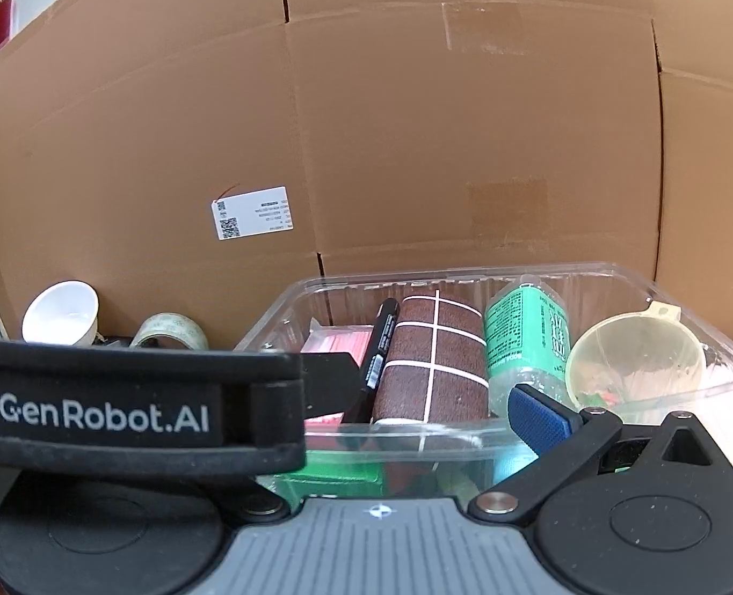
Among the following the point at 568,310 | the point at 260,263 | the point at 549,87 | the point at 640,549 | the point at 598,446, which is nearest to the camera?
the point at 640,549

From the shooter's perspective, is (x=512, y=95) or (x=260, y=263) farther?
(x=260, y=263)

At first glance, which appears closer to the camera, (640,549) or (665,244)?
(640,549)

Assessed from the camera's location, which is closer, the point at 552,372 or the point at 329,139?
the point at 552,372

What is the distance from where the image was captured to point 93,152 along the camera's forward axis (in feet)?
1.302

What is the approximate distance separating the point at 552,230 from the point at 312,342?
0.252 metres

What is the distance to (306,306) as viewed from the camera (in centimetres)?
38.1

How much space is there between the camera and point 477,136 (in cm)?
33.7

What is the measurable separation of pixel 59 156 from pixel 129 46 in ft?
0.621

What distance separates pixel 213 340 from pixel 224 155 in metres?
0.228

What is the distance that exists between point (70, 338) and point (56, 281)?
0.129 m

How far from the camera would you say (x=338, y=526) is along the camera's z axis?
2.16 inches

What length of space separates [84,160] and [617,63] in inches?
24.51

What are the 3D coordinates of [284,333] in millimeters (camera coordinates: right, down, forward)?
(-68, 30, 328)

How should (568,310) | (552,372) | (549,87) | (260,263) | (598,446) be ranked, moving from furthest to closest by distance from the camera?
(260,263) > (568,310) > (549,87) > (552,372) > (598,446)

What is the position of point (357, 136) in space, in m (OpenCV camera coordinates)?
(-0.009, -0.151, 0.354)

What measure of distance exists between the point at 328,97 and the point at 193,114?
0.491ft

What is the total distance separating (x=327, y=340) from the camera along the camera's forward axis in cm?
32.2

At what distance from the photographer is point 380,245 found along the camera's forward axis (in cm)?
39.4

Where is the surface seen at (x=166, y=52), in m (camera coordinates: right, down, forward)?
(-0.220, -0.265, 0.337)

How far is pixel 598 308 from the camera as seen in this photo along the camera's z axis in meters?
0.352

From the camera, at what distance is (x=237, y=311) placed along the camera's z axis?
0.452 m

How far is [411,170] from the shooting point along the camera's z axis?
0.360 m
